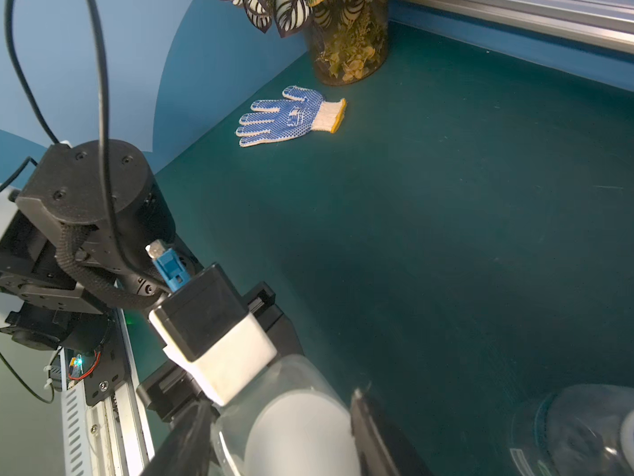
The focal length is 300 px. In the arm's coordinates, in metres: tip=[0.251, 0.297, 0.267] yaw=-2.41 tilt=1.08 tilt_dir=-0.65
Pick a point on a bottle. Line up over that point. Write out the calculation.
Bottle: at (605, 444)
Where the gripper would land: (276, 422)
Offset right in the picture ≈ 0.133 m
Offset up in the picture ≈ -0.001 m
Picture right, in the arm's axes = (cos(yaw), sin(yaw)) = (cos(-2.41), sin(-2.41)) = (-0.744, -0.668)
Picture up, in the arm's axes = (-sin(yaw), cos(yaw)) = (0.668, -0.744)
Move = offset right * picture right + offset up * picture up = 0.133 * (-0.744, -0.668) + (-0.001) * (0.668, -0.744) = (-0.100, -0.088) m
Target = tip + move = (0.251, 0.297) + (-0.100, -0.088) = (0.151, 0.209) m
Length of the move = sqrt((-0.100)^2 + (-0.088)^2) = 0.133 m
Lined up to begin with (within 0.02 m)? 0.133 >= 0.02, so no
